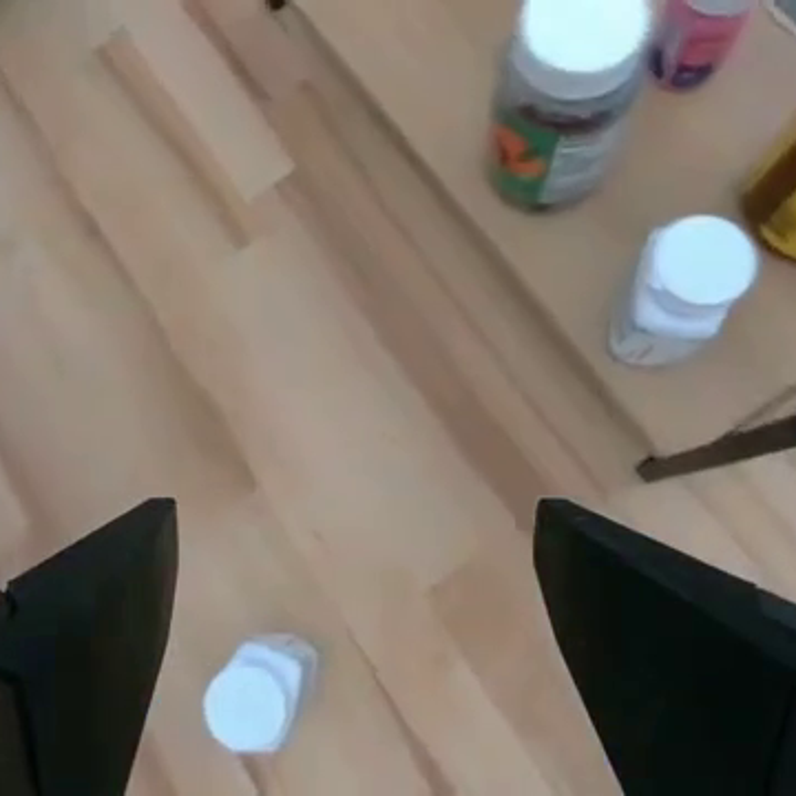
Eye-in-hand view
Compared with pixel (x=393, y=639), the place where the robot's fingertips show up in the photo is higher.
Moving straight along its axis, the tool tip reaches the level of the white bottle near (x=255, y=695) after 16.8cm.
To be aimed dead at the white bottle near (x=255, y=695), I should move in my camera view down.
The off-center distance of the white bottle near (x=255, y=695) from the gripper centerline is 3.0cm to the left.
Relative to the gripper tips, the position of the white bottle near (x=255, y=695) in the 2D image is lower.
